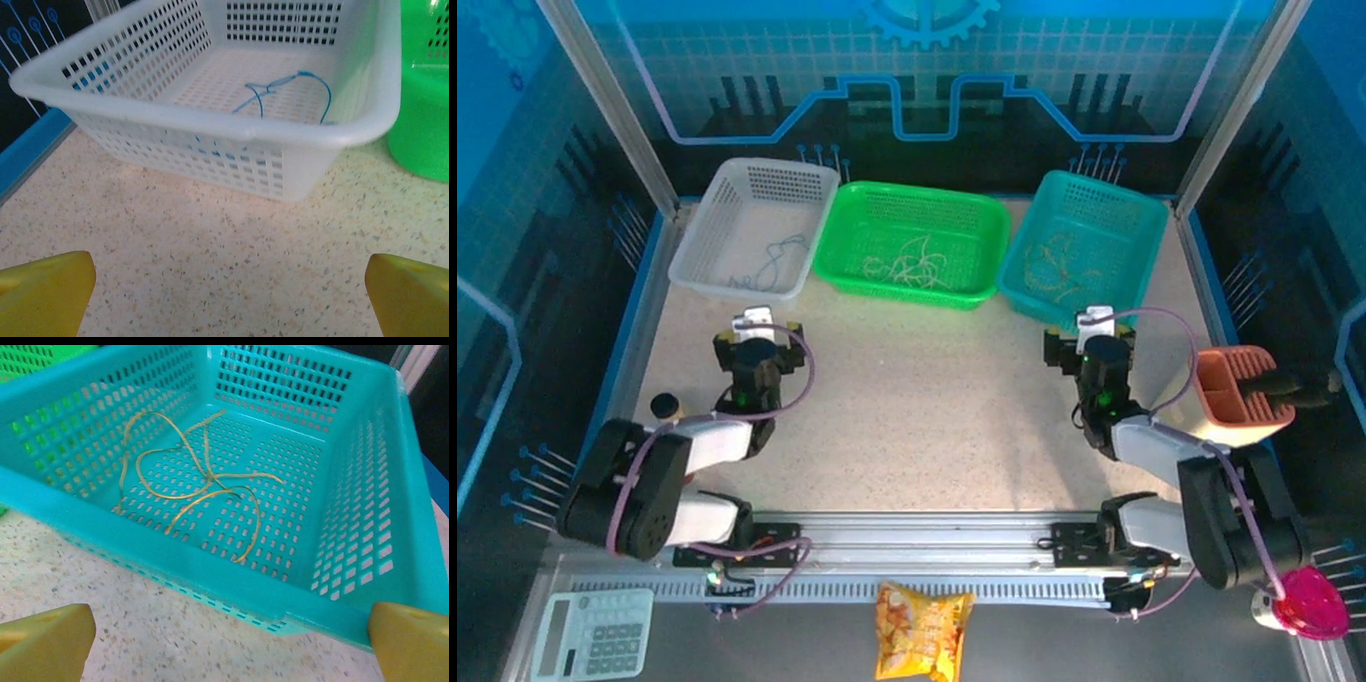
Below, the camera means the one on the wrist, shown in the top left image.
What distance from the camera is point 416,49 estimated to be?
1.055ft

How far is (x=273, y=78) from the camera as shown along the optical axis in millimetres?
350

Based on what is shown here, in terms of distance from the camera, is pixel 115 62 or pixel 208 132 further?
pixel 115 62

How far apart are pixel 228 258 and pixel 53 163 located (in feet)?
0.722

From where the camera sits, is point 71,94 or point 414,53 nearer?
point 71,94

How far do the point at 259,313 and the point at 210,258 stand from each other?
0.050 metres

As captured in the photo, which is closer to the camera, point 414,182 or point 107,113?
point 107,113

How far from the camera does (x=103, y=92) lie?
0.883 feet

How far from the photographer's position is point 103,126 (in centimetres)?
20.3

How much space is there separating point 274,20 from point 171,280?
37.5 centimetres

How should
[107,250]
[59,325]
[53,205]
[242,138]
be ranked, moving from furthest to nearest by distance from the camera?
[53,205] → [107,250] → [242,138] → [59,325]

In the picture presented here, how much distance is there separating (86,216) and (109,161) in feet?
0.222

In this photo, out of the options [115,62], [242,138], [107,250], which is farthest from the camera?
[115,62]

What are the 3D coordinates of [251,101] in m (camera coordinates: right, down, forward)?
(0.032, -0.078, 0.319)

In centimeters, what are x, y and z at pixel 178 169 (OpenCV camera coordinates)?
(-3.8, 0.1, 22.9)

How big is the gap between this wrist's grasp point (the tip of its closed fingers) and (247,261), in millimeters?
105

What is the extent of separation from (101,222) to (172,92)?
189 mm

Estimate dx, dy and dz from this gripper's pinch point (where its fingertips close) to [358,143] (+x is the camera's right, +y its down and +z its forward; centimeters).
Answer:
(5.6, -4.5, 2.3)

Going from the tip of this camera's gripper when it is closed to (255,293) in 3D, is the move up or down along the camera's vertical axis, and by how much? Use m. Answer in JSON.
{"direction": "down", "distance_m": 0.047}

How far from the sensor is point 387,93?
136mm

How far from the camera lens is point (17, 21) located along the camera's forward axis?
33.6cm

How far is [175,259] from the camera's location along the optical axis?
198 millimetres

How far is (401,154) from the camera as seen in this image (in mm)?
222

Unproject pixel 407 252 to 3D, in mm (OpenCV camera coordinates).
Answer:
(124, 57, 184)

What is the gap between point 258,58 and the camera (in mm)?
398

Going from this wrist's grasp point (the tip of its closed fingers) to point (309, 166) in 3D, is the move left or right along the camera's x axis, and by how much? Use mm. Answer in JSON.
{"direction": "right", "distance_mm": 47}

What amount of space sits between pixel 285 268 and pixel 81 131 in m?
0.280
